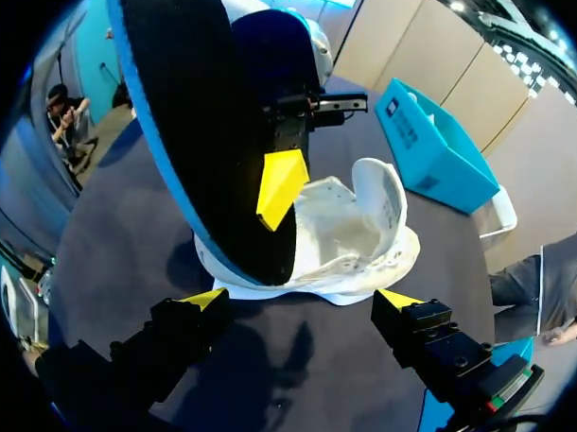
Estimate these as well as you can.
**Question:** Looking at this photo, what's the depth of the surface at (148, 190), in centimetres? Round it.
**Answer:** 25 cm

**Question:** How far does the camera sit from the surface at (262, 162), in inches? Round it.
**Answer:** 4 in

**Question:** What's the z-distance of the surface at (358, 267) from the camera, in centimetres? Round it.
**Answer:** 15 cm

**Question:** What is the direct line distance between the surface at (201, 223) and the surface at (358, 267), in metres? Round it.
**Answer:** 0.13 m

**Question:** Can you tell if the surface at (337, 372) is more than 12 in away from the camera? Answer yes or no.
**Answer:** no

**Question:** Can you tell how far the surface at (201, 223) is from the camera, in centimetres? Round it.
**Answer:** 6 cm

